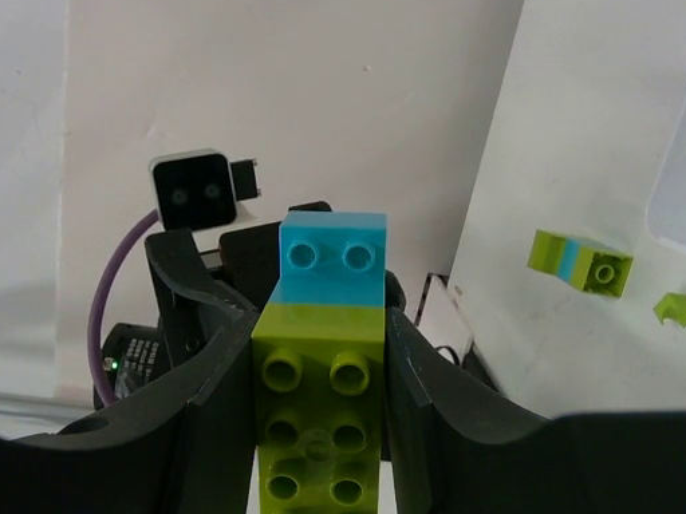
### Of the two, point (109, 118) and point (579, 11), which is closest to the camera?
Point (579, 11)

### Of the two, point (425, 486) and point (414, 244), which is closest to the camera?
Point (425, 486)

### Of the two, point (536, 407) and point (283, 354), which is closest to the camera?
Point (283, 354)

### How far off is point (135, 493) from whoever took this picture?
5.6cm

